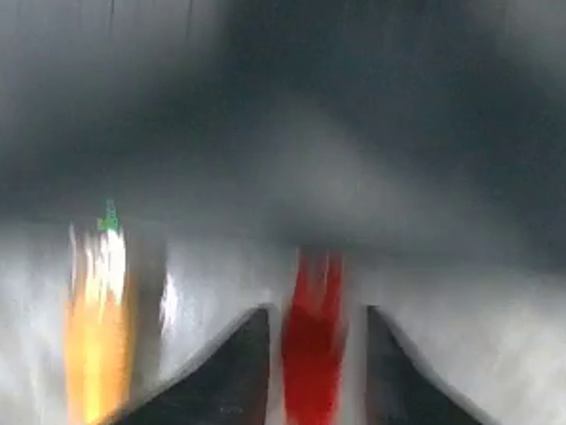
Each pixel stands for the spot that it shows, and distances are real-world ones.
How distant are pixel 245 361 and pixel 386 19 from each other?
0.061 m

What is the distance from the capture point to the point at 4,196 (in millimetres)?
145

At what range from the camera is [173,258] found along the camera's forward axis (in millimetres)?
162

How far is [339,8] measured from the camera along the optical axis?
12.7 centimetres

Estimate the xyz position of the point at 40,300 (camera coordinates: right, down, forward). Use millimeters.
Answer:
(-52, 19, 166)

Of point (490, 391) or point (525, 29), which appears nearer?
point (525, 29)

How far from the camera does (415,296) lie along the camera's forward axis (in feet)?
0.523

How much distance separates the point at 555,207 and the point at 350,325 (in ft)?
0.168

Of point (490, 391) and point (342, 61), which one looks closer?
point (342, 61)

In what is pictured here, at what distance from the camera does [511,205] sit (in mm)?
131

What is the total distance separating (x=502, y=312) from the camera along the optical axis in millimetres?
158

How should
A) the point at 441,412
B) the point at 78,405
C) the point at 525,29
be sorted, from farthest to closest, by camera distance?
the point at 78,405 > the point at 525,29 > the point at 441,412

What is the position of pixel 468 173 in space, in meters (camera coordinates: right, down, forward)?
(0.033, -0.007, 0.129)

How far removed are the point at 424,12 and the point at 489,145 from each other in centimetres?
2.5

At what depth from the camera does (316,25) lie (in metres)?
0.128

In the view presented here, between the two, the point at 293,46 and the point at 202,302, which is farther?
the point at 202,302

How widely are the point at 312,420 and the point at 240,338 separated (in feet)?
0.130

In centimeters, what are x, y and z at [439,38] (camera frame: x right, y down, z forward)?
(2.7, -2.9, 12.6)

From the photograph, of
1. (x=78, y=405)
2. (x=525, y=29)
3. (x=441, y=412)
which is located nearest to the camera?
(x=441, y=412)

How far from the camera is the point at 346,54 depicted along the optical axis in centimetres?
12.8

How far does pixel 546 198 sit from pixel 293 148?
0.046 meters

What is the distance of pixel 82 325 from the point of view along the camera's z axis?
0.155m

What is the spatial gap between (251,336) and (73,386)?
0.047m
